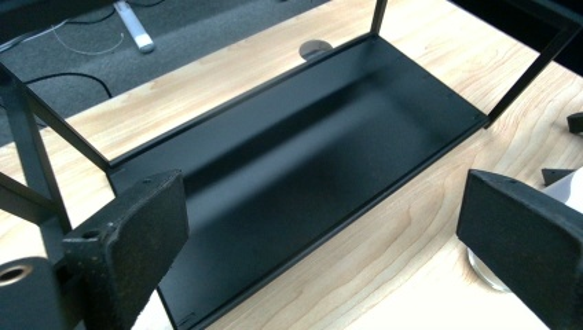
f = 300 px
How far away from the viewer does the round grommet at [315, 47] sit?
Roughly 403 mm from the viewpoint.
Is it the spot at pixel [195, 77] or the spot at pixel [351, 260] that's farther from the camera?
The spot at pixel [195, 77] is further away.
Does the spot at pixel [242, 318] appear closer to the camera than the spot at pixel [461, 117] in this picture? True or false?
true
